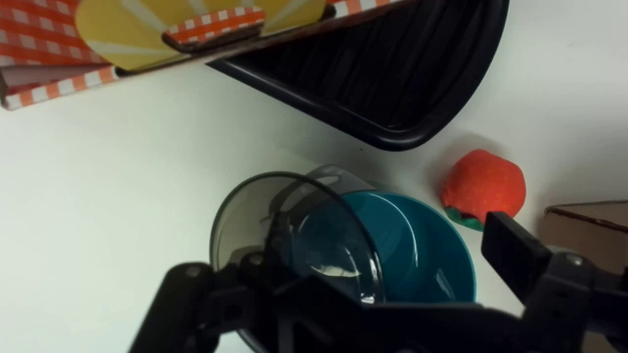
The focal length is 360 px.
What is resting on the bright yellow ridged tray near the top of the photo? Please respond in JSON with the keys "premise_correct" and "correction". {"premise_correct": false, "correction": "The ridged tray near the top of the photo is black, not bright yellow."}
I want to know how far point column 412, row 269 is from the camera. 26.4 cm
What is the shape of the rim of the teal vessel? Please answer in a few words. Round
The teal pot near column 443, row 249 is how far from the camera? 22.3 cm
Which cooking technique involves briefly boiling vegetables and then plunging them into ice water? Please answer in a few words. Blanching
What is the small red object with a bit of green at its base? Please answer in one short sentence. It appears to be a toy fruit or vegetable, such as a strawberry or tomato.
